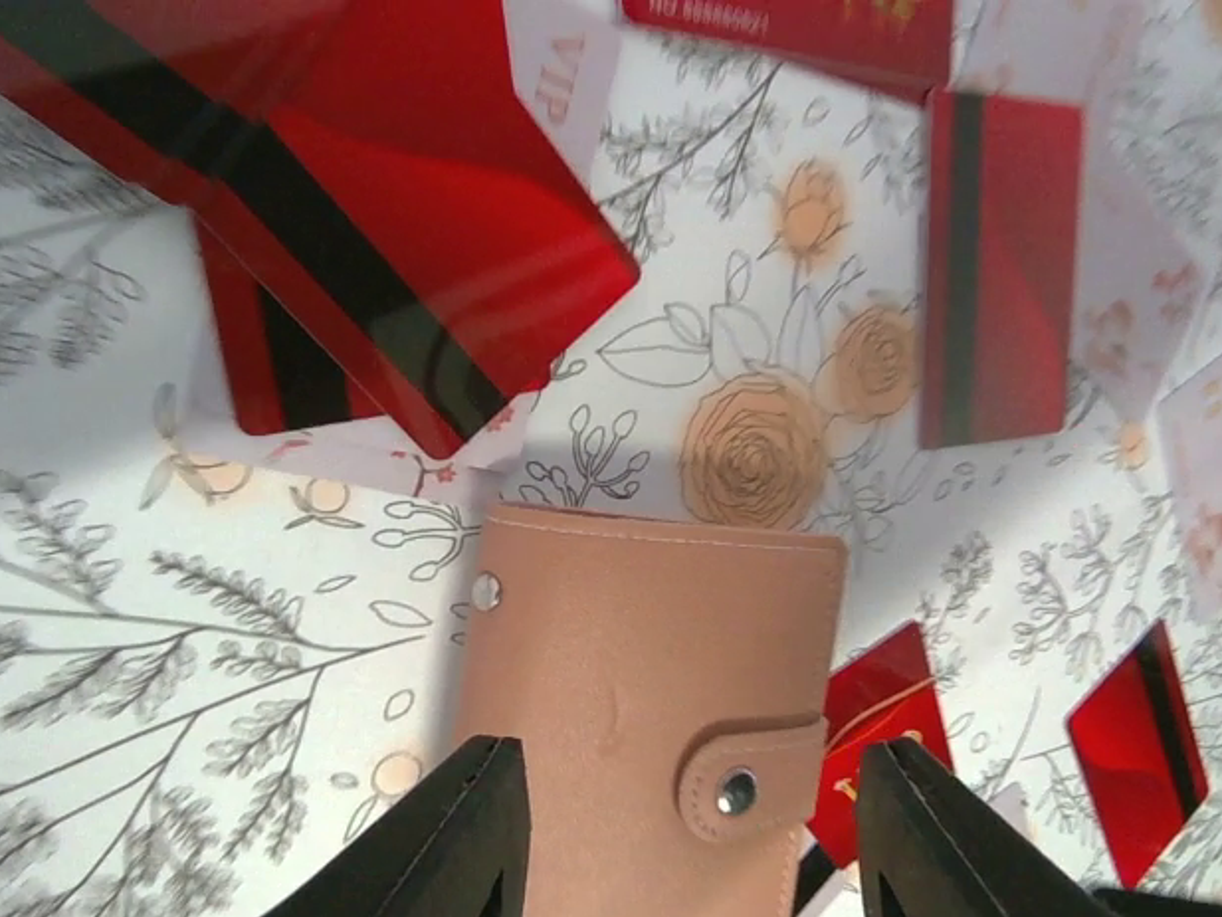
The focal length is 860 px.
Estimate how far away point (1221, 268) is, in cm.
26.7
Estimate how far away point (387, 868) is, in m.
0.063
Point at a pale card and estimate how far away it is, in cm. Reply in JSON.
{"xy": [1211, 410], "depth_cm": 27.5}
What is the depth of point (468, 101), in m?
0.148
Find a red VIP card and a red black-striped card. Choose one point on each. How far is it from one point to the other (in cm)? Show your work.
Red VIP card: at (1007, 143), depth ≈ 21.4 cm
Red black-striped card: at (412, 222), depth ≈ 14.6 cm
Difference across the image ≈ 13.4 cm
Depth difference = 21.4 - 14.6 = 6.8 cm
Total distance = sqrt(difference across the image^2 + depth difference^2) = sqrt(13.4^2 + 6.8^2) = 15.0 cm
